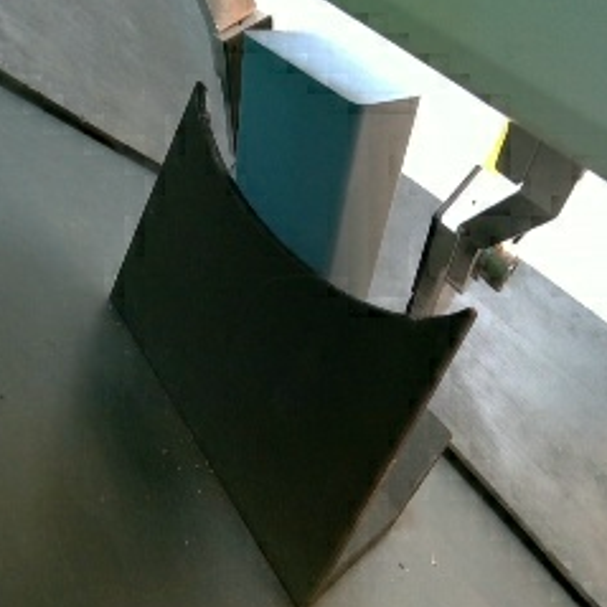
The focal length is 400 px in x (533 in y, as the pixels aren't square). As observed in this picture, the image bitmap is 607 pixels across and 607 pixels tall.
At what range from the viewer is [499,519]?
0.277m

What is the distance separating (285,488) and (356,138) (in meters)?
0.075

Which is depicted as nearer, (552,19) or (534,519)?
(552,19)

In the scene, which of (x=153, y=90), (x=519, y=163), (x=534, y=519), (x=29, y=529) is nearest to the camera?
(x=29, y=529)

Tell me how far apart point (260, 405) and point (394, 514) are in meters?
0.080

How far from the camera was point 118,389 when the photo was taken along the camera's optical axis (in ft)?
0.408

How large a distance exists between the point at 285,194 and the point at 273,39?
71 mm

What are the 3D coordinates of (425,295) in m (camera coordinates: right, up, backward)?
(0.050, 0.002, -0.162)

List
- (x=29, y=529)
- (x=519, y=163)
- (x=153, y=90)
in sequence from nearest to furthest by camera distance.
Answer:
(x=29, y=529) < (x=519, y=163) < (x=153, y=90)

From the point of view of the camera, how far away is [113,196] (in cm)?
26.0

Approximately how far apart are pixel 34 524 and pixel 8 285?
0.074 m

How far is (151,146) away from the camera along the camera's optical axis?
0.380 meters

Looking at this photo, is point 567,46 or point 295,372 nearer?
point 567,46

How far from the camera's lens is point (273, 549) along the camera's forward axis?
0.113 m

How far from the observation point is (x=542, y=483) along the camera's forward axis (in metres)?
0.287

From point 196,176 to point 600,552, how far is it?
308mm

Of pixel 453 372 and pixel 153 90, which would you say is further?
pixel 153 90

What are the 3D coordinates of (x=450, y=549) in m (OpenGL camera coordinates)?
(0.071, -0.089, -0.192)

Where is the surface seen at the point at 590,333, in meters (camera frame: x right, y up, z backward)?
(0.263, -0.021, -0.363)

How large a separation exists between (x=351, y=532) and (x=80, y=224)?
16.9 centimetres

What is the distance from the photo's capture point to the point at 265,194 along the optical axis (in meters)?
0.130

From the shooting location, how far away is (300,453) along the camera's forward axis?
4.44 inches

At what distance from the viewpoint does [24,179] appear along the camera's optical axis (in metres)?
0.192
